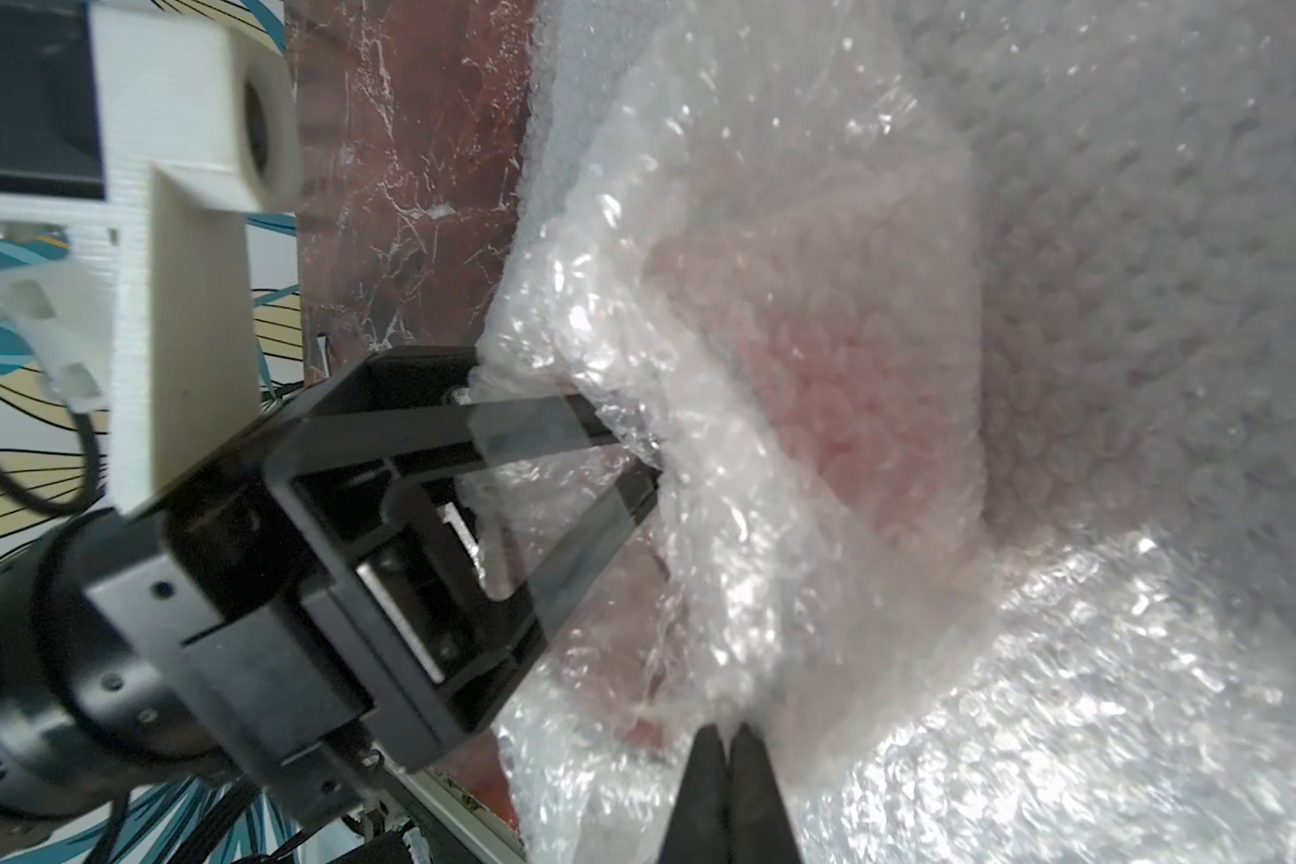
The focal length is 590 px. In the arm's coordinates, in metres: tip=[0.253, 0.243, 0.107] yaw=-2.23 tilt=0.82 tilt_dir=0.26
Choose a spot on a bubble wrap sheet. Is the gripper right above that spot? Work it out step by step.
Bubble wrap sheet: at (1243, 109)
Where the gripper would land: (933, 617)
Gap right in the image ≈ 0.062 m
Gap up in the image ≈ 0.108 m
Image right, in the arm's axes = (cos(yaw), sin(yaw)) = (cos(-2.23), sin(-2.23)) = (-0.612, -0.790)
Image up, in the arm's axes = (-sin(yaw), cos(yaw)) = (0.790, -0.612)
Move = gap right · image right + gap up · image up = 0.062 · (-0.612, -0.790) + 0.108 · (0.790, -0.612) = (0.047, -0.115) m
Target = tip + move = (0.253, 0.243) + (0.047, -0.115) = (0.300, 0.128) m
Length of the move = √(0.047² + (-0.115)²) = 0.124 m
Lined up (within 0.02 m)? 0.124 ≥ 0.02, so no
